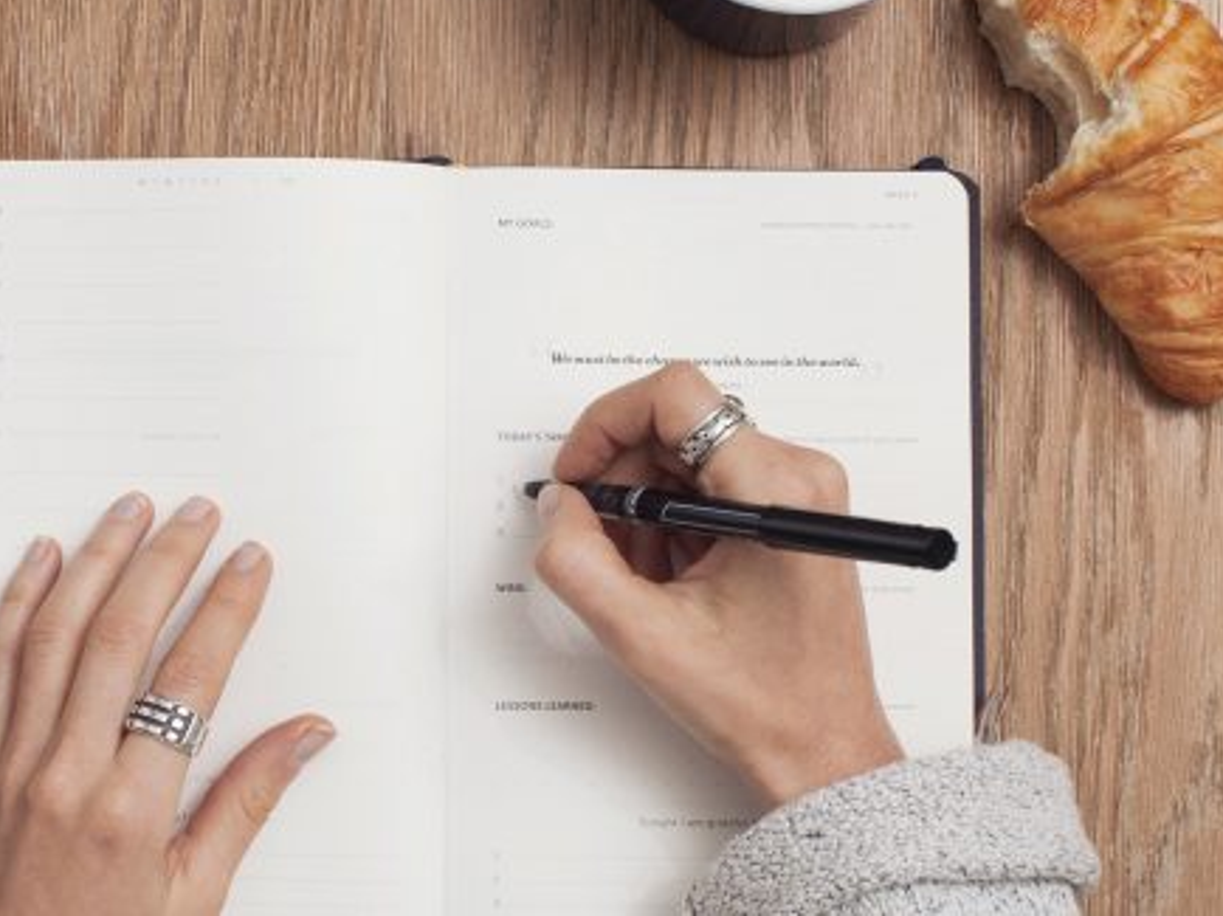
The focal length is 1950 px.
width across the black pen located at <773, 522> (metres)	0.010
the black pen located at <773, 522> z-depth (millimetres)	601
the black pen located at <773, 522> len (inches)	5.2
